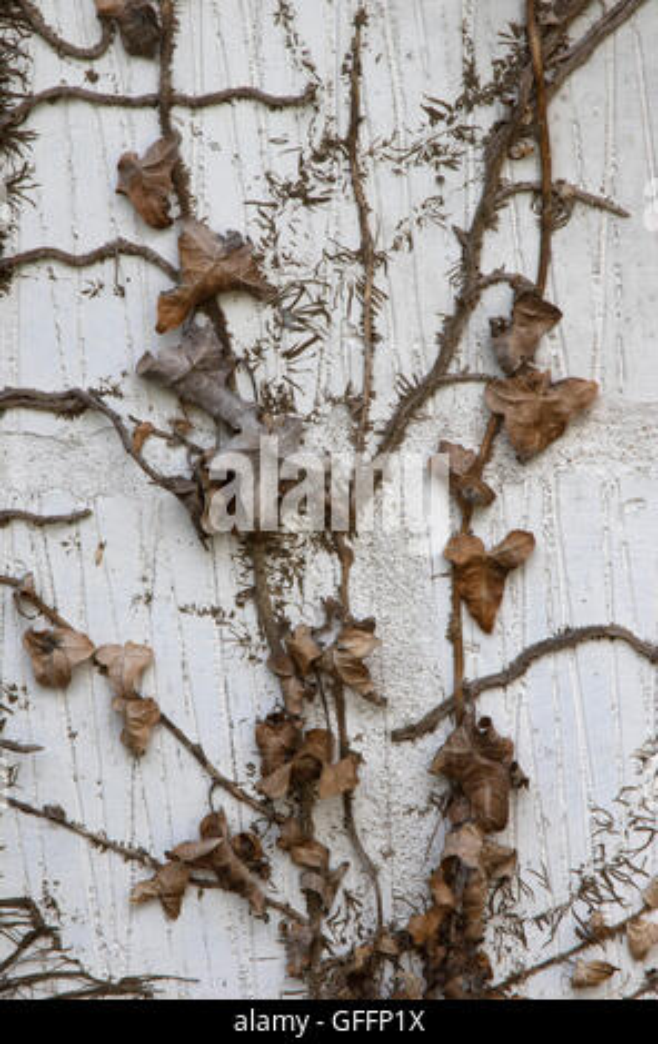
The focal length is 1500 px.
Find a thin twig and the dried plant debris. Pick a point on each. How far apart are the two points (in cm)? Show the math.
Thin twig: at (363, 229), depth ≈ 60.4 cm
Dried plant debris: at (210, 272), depth ≈ 59.2 cm
Difference in the image plane ≈ 6.4 cm
Depth difference = 60.4 - 59.2 = 1.2 cm
Total distance = sqrt(difference in the image plane^2 + depth difference^2) = sqrt(6.4^2 + 1.2^2) = 6.5 cm
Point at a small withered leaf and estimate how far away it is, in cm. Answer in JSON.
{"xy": [479, 771], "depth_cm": 59.9}
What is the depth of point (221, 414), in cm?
59.8
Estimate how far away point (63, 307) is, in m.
0.610
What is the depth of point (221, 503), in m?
0.595
